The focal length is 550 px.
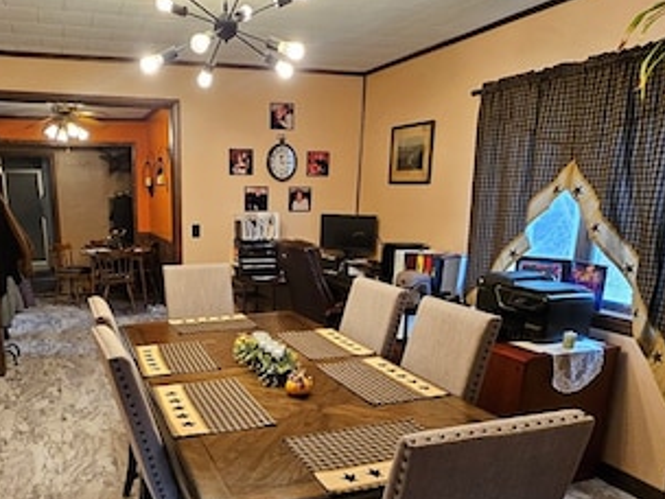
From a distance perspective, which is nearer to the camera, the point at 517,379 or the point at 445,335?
the point at 445,335

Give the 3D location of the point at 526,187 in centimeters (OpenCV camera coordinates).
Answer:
(109, -32, 358)

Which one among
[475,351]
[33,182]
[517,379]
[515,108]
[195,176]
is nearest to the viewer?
[475,351]

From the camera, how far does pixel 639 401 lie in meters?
3.00

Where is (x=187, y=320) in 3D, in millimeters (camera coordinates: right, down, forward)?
(-825, 406, 2950)

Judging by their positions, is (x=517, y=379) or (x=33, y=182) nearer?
(x=517, y=379)

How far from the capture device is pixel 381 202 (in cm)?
516

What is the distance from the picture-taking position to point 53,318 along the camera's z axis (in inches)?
236

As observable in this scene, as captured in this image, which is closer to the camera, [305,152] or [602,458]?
[602,458]

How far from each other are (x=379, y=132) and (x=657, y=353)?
9.84ft

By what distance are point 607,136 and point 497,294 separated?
2.99 feet

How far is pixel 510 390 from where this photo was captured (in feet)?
9.41

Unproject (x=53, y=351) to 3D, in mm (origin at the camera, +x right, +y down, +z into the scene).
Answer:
(-2660, 962, 4764)

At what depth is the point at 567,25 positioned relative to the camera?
3.47 meters

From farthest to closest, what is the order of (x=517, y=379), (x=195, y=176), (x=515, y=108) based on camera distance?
(x=195, y=176) > (x=515, y=108) > (x=517, y=379)

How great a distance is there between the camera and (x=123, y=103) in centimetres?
455

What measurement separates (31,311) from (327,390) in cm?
565

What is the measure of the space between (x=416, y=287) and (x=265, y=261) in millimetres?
1613

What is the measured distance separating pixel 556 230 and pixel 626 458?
4.36ft

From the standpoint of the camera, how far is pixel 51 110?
270 inches

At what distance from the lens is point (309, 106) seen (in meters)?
5.24

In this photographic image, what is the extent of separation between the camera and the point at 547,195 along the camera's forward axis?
3453 millimetres

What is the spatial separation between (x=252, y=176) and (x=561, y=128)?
8.55ft
